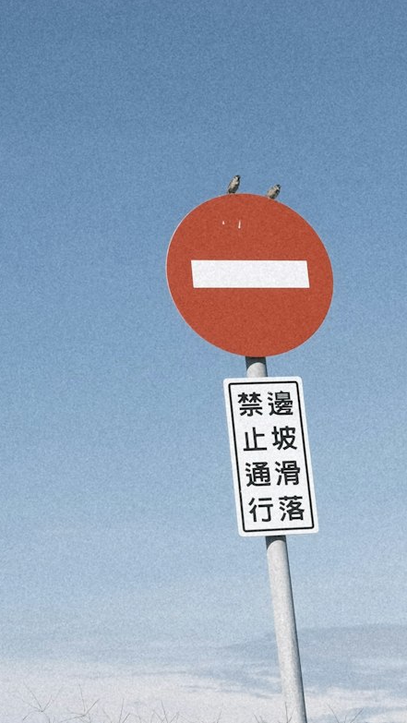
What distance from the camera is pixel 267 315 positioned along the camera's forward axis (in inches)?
346

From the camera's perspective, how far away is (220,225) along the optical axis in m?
8.84

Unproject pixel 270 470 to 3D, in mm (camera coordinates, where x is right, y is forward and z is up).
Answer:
(428, 8461, -686)

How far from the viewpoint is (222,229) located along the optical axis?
8.84 metres

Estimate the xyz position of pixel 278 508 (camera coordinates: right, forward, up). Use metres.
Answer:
(0.47, 8.44, -0.92)

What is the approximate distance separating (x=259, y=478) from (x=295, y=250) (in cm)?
160

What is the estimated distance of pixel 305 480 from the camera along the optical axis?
853 cm

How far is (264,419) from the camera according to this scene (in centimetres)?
852

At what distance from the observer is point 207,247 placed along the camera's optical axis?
8.79 meters

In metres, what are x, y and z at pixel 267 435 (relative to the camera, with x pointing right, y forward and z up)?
(0.41, 8.50, -0.47)

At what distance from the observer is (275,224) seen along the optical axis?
353 inches

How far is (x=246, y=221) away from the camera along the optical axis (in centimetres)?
891

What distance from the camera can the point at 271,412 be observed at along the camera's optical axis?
8.55 meters
